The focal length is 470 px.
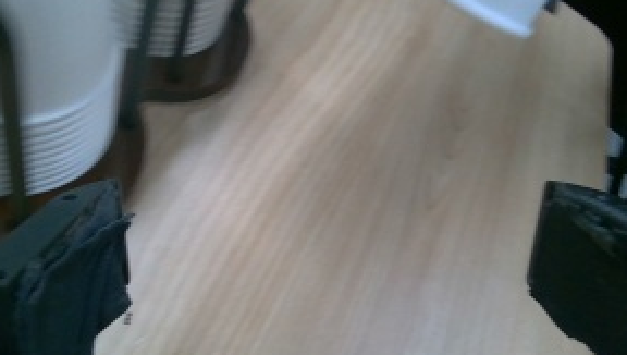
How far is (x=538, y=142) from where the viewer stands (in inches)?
14.19

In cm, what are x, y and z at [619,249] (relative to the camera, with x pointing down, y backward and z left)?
(1.2, -7.8, -4.8)

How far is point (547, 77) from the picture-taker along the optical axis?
16.34 inches

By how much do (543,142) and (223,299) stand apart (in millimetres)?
276

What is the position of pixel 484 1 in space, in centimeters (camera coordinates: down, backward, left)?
(-5.8, -16.1, -5.6)

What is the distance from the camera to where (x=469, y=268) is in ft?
0.880

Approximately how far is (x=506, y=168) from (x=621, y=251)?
0.264 meters

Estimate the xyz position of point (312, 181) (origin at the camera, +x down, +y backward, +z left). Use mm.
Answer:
(2, -252, 1)

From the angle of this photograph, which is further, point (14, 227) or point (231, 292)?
point (231, 292)

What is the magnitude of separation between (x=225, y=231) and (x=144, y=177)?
4.4 cm

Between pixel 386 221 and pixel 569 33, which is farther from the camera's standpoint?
pixel 569 33

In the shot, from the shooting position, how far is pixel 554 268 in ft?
0.300

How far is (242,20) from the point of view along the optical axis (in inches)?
10.84

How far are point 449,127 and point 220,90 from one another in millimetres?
157

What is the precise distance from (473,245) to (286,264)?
120 mm

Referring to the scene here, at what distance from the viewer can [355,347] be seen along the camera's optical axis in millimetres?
214

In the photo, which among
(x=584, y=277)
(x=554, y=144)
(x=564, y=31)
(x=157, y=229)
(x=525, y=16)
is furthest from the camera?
(x=564, y=31)

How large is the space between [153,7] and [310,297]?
0.138m

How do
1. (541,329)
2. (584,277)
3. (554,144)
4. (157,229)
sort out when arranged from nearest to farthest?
(584,277), (157,229), (541,329), (554,144)

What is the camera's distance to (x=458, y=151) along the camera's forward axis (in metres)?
0.316

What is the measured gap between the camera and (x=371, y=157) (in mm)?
280

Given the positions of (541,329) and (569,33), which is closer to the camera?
(541,329)

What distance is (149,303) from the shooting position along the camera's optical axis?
0.185m
